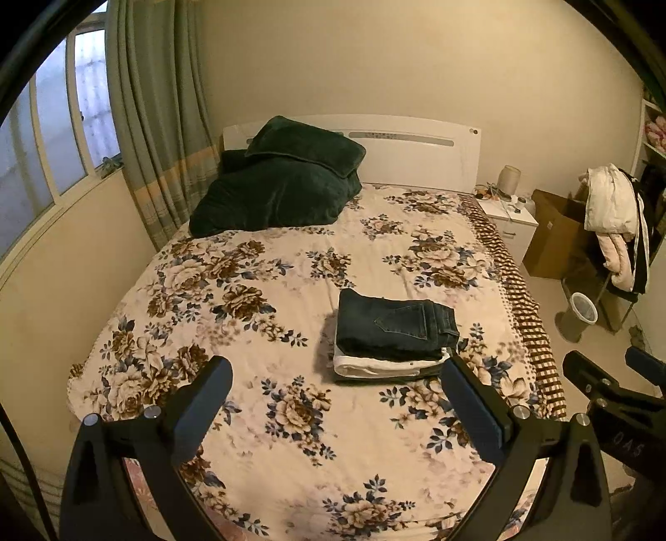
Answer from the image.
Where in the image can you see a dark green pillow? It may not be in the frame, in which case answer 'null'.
306,148

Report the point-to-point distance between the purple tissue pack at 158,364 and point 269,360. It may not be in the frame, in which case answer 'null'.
null

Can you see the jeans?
yes

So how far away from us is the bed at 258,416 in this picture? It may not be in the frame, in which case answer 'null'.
roughly 58.1cm

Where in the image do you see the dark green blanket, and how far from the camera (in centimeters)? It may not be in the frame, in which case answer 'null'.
275,196, 120.4cm

